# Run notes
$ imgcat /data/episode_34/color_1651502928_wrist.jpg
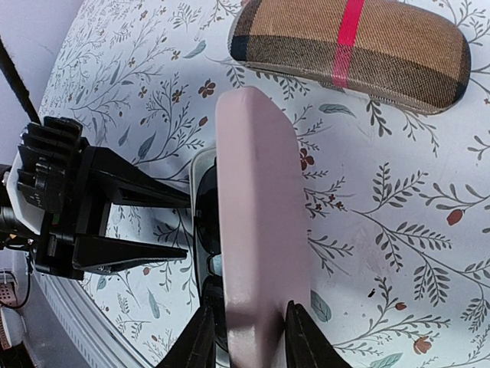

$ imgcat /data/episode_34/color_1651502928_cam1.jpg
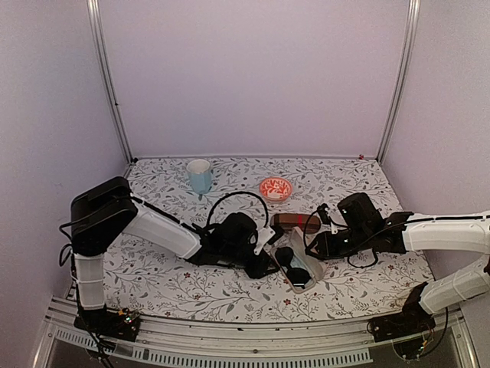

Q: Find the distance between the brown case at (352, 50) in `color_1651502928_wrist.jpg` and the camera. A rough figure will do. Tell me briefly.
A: 5 inches, roughly.
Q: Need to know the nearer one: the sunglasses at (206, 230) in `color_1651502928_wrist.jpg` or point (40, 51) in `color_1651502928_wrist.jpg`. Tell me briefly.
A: The sunglasses at (206, 230) in `color_1651502928_wrist.jpg` is closest.
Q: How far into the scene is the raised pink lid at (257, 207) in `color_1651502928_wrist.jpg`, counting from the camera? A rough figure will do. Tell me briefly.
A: Approximately 3 inches.
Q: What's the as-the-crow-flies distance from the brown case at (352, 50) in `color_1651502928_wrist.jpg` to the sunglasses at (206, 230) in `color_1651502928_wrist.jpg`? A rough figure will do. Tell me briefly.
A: 6 inches
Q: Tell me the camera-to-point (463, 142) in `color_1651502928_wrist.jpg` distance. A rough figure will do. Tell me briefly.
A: Around 5 inches.
